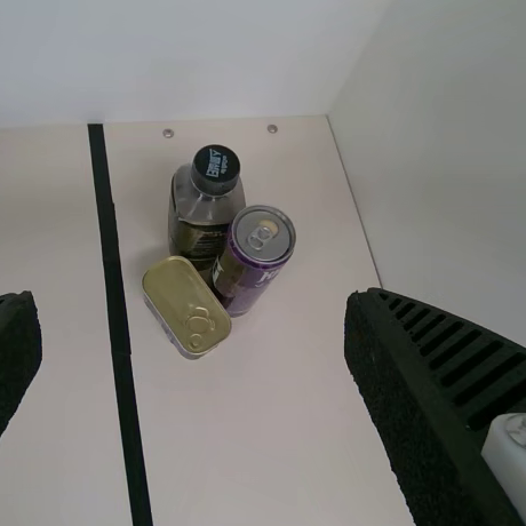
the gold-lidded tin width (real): 0.059 meters
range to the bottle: 0.378 meters
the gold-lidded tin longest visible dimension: 0.100 meters
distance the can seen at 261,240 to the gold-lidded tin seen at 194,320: 0.119 meters
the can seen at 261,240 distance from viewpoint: 0.366 meters
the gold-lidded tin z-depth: 0.439 meters
